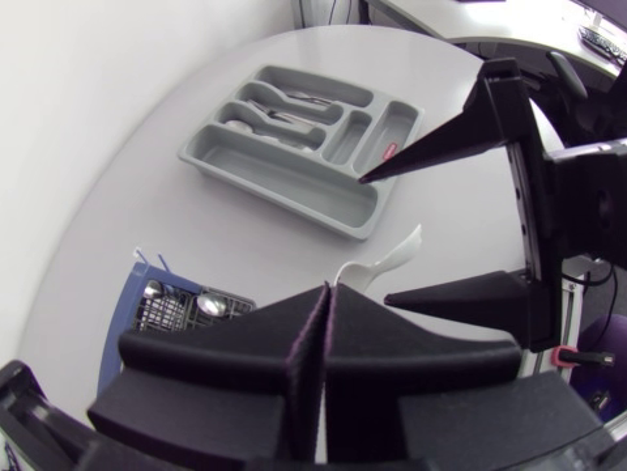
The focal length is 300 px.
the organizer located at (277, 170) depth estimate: 48.9 cm
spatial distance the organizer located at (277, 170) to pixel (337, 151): 10.6 cm
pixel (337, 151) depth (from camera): 47.6 cm
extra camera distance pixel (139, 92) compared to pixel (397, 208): 16.3 cm
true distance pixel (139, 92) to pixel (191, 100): 15.1 cm
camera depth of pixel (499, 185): 42.2 cm
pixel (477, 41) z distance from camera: 65.8 cm
